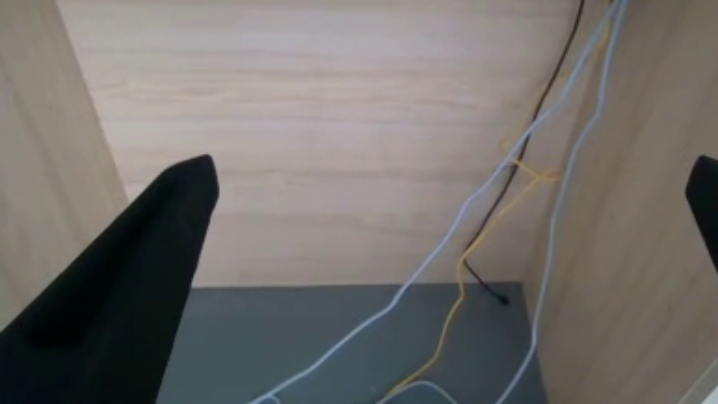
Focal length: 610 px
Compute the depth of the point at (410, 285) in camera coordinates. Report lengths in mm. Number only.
1259

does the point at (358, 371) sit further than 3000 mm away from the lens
No

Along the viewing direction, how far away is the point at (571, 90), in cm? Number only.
90.4

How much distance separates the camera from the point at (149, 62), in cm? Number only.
90.5

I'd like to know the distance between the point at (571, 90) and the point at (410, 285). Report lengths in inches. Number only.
20.9

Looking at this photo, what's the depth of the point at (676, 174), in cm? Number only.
67.8

